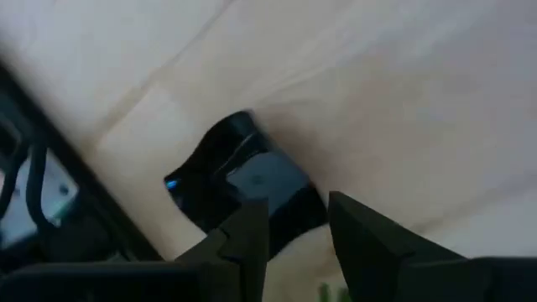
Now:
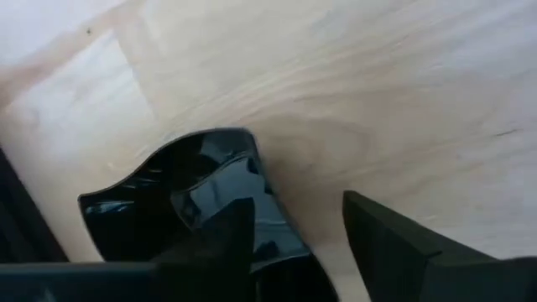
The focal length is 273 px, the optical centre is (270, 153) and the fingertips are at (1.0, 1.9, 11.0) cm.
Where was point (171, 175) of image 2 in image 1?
[213, 154]
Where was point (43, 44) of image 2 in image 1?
[112, 104]
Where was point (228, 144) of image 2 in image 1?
[244, 124]
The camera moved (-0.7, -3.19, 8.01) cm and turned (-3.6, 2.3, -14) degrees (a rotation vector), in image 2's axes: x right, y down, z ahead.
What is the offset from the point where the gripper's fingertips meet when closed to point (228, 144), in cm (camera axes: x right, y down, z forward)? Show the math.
Same point in image 1: (244, 124)
Lens distortion: small
Corrected for the turn = (244, 124) rotated by (3.6, -2.3, 14) degrees = (243, 100)
Shift in y = 100 − 144 = -44 px
Pixels from centre = 100 − 153 = -53 px
Depth = (focal length × move down − pixels from centre × move ahead) / shift = (273 × (-3.19) − (-53) × 8.01) / (-44) = (-870.87 − (-424.53)) / (-44) = -446.34 / (-44) = 10.1 cm
Right of the camera = (x − centre x) × depth / focal length = (228 − 270) × 10.1 / 273 = -1.6 cm
Down from the camera = (y − centre y) × depth / focal length = (144 − 153) × 10.1 / 273 = -0.3 cm
From the fingertips = (right, down, depth) − fingertips = (-1.6, -0.3, 10.1) − (1.0, 1.9, 11.0) = (-2.6, -2.2, -0.9) cm
Would closing now pinch that exact spot? no
